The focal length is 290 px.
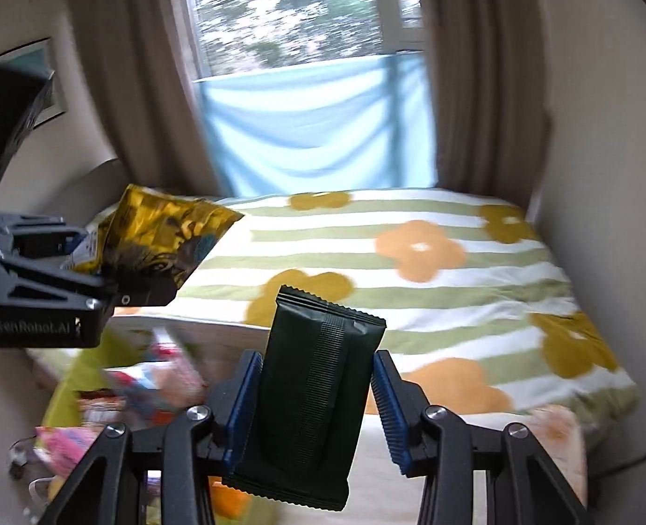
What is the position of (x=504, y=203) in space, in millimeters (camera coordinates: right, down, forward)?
(753, -259, 1009)

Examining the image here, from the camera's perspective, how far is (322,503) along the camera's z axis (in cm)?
7.7

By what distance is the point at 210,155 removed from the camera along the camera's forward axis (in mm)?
1313

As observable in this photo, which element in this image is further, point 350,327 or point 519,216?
point 519,216

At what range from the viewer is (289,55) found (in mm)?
1087

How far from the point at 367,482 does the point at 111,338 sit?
430mm

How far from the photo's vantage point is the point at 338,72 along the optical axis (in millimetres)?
1097

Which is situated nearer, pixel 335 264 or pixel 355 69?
pixel 335 264

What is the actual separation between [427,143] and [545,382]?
116.1 centimetres

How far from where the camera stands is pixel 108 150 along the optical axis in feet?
3.893

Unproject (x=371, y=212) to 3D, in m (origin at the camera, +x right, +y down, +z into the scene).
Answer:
(0.175, -0.183, 1.020)

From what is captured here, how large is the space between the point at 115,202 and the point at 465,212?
5.443 ft

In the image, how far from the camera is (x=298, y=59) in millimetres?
1099

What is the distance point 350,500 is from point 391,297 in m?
0.540

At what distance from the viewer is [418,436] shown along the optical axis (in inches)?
2.43

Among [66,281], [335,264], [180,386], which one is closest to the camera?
[66,281]

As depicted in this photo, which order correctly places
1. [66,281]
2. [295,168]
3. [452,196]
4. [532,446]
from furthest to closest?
[295,168] → [452,196] → [66,281] → [532,446]

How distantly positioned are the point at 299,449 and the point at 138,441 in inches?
2.21

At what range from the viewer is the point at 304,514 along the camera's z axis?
23.1cm

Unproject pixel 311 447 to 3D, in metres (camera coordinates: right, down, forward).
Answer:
(-0.004, 0.065, 0.086)

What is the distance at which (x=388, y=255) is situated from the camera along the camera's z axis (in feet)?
2.782

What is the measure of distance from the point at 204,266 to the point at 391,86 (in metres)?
1.095
